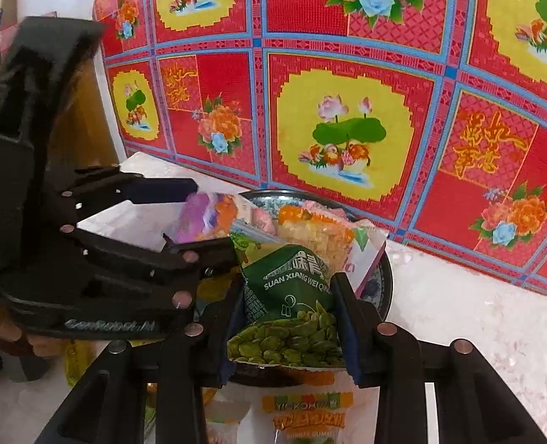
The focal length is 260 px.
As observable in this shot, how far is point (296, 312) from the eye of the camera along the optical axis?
86mm

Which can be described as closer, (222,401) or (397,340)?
(397,340)

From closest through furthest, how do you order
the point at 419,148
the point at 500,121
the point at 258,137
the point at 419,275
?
the point at 500,121 → the point at 419,148 → the point at 419,275 → the point at 258,137

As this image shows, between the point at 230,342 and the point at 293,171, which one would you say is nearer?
the point at 230,342

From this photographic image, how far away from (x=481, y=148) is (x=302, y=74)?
0.145 m

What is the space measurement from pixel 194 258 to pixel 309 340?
59 mm

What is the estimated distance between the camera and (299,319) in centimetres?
8.5

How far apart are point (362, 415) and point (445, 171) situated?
0.586ft

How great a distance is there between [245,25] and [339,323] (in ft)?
0.710

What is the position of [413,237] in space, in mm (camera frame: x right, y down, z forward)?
(128, 15, 214)

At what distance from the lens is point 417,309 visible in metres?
0.166

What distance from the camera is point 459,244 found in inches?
7.44

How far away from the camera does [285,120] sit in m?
0.210

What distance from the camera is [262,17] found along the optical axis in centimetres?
15.5

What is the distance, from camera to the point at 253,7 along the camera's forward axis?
152 millimetres

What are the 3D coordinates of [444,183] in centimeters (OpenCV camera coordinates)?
(13.1, -2.9, 16.7)

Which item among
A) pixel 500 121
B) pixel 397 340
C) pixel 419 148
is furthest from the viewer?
pixel 419 148

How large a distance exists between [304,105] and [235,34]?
88 millimetres

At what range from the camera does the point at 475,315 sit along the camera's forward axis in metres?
0.152

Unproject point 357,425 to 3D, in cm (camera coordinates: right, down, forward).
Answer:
(4.7, 12.2, 11.4)

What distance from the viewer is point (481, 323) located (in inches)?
5.73

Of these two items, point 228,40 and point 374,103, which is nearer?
point 374,103

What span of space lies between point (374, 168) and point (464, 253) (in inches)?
4.70
